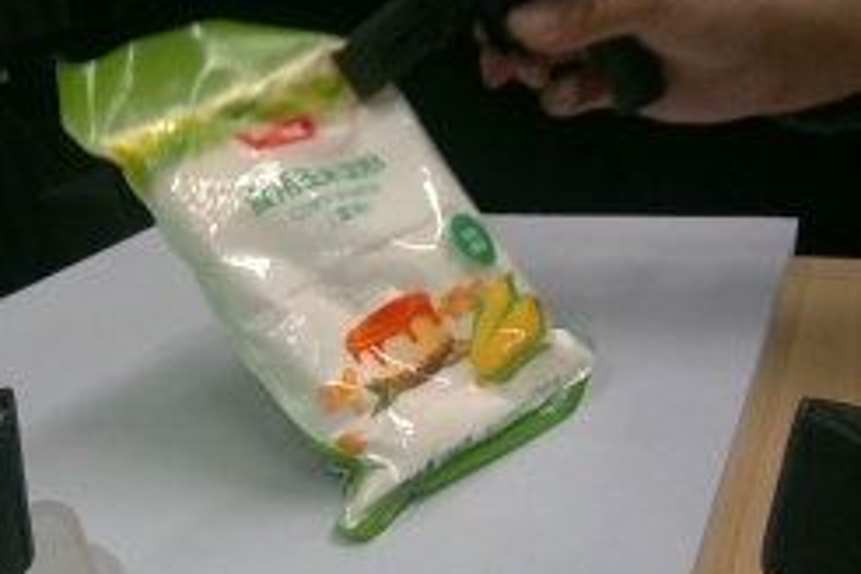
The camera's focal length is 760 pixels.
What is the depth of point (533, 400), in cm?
31.5
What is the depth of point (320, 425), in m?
0.285
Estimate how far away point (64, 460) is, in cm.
35.1
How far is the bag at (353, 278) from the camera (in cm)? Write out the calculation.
Physical size ≈ 21.7 cm
Opposite edges: (182, 28), (481, 464)
Apparent size = √((481 − 182)² + (464 − 28)²) = 529 px
Depth = focal length × physical size ÷ apparent size = 760 × 21.7 ÷ 529 = 31.2 cm
